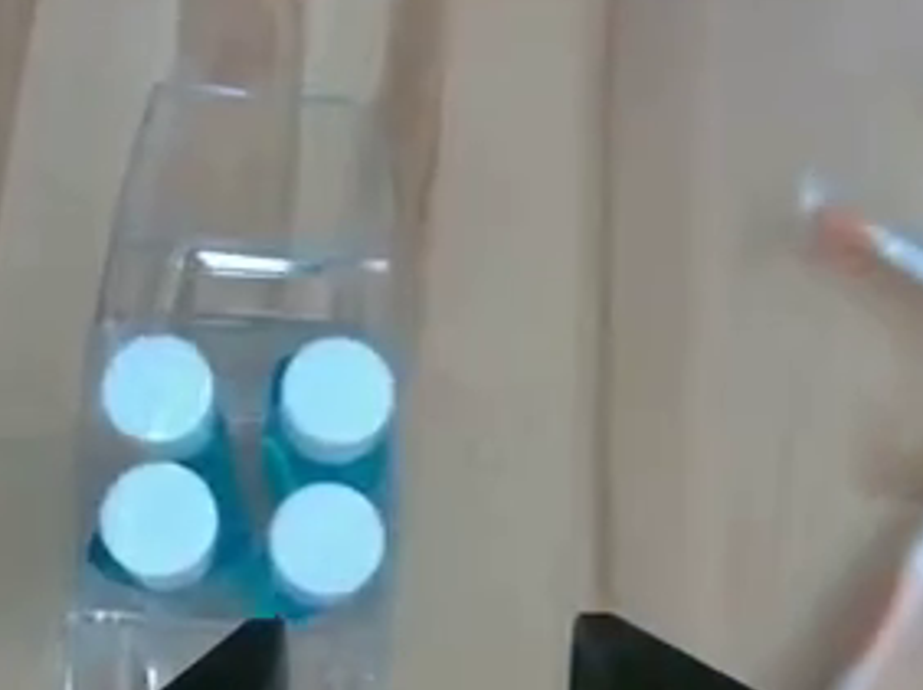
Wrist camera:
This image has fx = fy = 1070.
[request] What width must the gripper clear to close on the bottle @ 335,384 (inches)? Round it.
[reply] Looks like 1in.
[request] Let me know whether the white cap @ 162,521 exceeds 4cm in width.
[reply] no
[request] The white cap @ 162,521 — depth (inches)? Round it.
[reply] About 8in from the camera.
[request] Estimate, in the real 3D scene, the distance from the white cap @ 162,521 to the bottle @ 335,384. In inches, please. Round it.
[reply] ~2in
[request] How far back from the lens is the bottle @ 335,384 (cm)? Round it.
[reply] It's about 22cm away.
